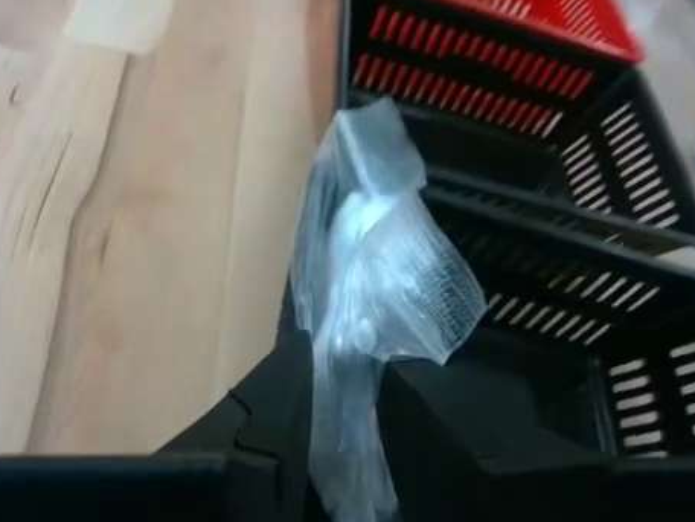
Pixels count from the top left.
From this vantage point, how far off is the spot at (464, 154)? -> approximately 261 mm
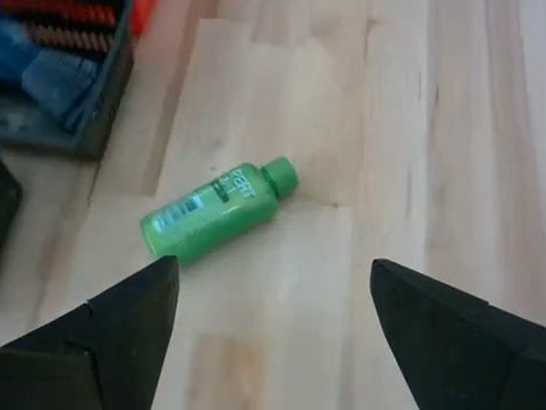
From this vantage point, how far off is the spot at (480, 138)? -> approximately 265 mm
